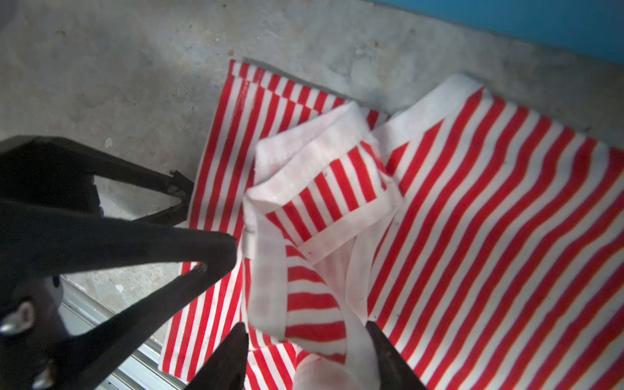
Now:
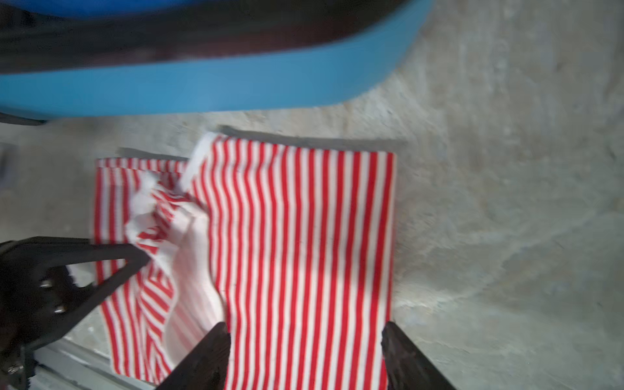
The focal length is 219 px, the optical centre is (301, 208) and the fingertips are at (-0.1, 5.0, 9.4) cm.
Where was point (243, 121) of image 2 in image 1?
[493, 73]
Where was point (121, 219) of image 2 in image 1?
[235, 162]
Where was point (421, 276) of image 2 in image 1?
out of view
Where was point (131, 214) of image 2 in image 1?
[253, 161]
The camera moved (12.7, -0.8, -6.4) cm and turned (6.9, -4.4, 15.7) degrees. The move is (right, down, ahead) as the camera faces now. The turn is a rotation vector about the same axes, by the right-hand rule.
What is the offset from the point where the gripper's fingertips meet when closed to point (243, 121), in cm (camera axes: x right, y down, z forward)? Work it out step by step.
Same point in image 1: (493, 73)
Lens distortion: small
With the camera's turn undone = (493, 73) rotated by (-6.9, 4.4, -15.7) degrees = (467, 53)
Parallax in x = 467 - 243 = 224 px
Pixels from centre = 467 - 301 = 166 px
Depth = (focal length * move right - pixels from centre * move ahead) / parallax = (219 * 12.7 - 166 * (-6.4)) / 224 = (2781.3 - (-1062.4)) / 224 = 3843.7 / 224 = 17.2 cm
Right of the camera ≈ -4.6 cm
Down from the camera ≈ -6.4 cm
From the fingertips = (right, down, depth) - fingertips = (-4.6, -6.4, 17.2) - (-0.1, 5.0, 9.4) = (-4.5, -11.4, 7.8) cm
If I closed now, would that point be between the fingertips? no
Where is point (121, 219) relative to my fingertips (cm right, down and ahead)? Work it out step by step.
Same point in image 1: (235, 162)
Lens distortion: small
With the camera's turn undone = (235, 162) rotated by (-6.9, 4.4, -15.7) degrees = (247, 206)
Parallax in x = 247 - 121 = 126 px
Pixels from centre = 247 - 301 = -54 px
Depth = (focal length * move right - pixels from centre * move ahead) / parallax = (219 * 12.7 - (-54) * (-6.4)) / 126 = (2781.3 - 345.6) / 126 = 2435.7 / 126 = 19.3 cm
Right of the camera ≈ -15.9 cm
Down from the camera ≈ 0.8 cm
From the fingertips = (right, down, depth) - fingertips = (-15.9, 0.8, 19.3) - (-0.1, 5.0, 9.4) = (-15.8, -4.2, 9.9) cm
If I closed now, would that point be between the fingertips? no
